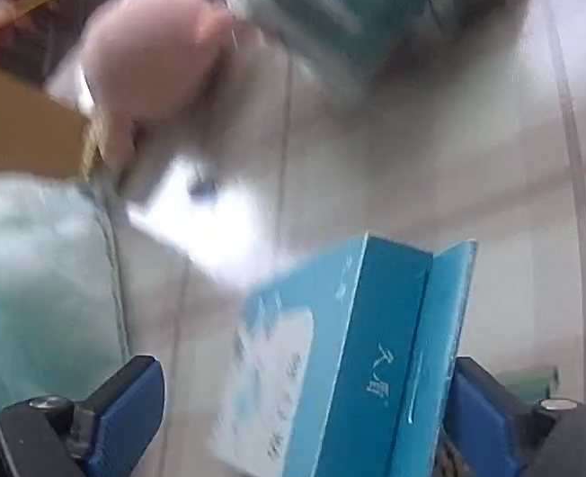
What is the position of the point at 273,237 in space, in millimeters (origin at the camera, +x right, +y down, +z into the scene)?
(-8, -1, 284)

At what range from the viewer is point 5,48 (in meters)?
1.757

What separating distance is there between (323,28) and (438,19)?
0.049m

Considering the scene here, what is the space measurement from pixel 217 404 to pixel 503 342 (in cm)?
13.4

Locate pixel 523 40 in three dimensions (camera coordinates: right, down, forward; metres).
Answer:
(0.078, -0.066, 0.212)

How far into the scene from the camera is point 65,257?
0.328 m

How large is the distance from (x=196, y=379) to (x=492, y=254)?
15.1cm

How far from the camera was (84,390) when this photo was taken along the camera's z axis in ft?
0.998

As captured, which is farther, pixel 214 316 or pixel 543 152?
pixel 214 316

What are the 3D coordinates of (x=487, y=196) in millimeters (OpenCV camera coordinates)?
(60, -13, 204)

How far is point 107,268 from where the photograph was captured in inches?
13.60

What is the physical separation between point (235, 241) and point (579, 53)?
17.1cm

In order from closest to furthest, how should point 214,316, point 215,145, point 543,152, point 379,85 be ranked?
point 543,152 < point 379,85 < point 214,316 < point 215,145

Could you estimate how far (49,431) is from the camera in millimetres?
87

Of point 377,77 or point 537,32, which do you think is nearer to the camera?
point 537,32

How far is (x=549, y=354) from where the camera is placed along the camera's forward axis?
0.169m

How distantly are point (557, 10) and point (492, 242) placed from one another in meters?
0.082

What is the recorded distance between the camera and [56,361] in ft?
0.990

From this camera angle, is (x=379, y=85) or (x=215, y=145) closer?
(x=379, y=85)

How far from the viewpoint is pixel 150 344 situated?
334mm

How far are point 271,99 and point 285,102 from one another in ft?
0.038

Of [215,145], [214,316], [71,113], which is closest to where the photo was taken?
[214,316]

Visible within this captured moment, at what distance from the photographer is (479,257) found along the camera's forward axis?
19.9 centimetres
